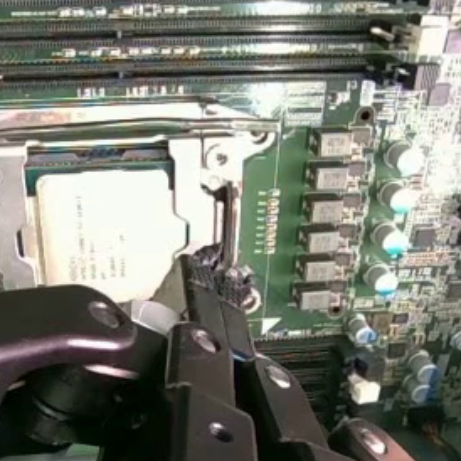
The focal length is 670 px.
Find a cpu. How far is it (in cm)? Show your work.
Pixel: (98, 222)
Endpoints: (34, 235), (185, 235)
Size in pixels = 185 - 34 = 151 px
Real size ≈ 4.5 cm
Distance = focal length × real size / size in pixels = 670 × 4.5 / 151 = 20.0 cm
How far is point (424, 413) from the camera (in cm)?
25.9
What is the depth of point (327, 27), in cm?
17.9
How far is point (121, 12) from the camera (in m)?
0.172
